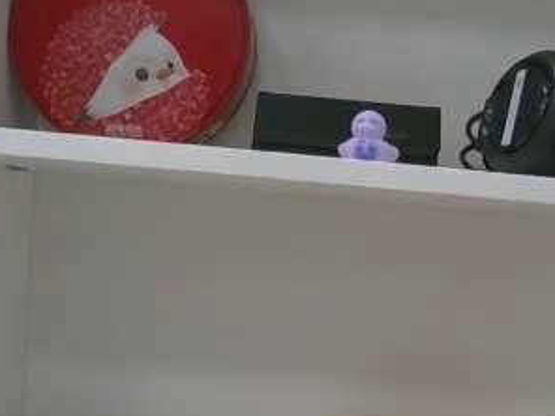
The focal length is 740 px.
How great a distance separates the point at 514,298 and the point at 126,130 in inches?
16.22

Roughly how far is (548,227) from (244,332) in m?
0.330

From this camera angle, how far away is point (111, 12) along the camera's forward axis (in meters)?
0.704

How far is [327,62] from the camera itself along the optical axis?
75.6cm

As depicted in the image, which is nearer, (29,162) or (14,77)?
(29,162)

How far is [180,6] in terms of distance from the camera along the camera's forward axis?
0.697 m

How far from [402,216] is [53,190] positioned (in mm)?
359

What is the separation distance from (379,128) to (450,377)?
12.11 inches

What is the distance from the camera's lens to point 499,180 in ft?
1.632

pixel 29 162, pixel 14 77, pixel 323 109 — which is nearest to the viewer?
pixel 29 162

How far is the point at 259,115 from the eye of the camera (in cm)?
67.0

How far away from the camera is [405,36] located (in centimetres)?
74.7

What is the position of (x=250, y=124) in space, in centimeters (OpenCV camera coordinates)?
(-2.5, -8.0, 74.6)

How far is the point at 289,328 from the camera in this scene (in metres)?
0.754

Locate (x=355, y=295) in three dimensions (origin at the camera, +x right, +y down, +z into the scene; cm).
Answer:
(8.0, 9.0, 74.7)

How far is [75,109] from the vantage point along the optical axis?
27.67 inches

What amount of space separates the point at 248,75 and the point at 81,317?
12.03 inches

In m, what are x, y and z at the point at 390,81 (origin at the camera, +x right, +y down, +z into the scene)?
(0.115, -0.126, 0.748)

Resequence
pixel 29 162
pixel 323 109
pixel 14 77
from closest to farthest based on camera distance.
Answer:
pixel 29 162, pixel 323 109, pixel 14 77

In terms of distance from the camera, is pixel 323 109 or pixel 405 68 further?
pixel 405 68

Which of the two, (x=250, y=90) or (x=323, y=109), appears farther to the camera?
(x=250, y=90)

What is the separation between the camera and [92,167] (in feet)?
1.950

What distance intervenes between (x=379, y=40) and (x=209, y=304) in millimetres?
319
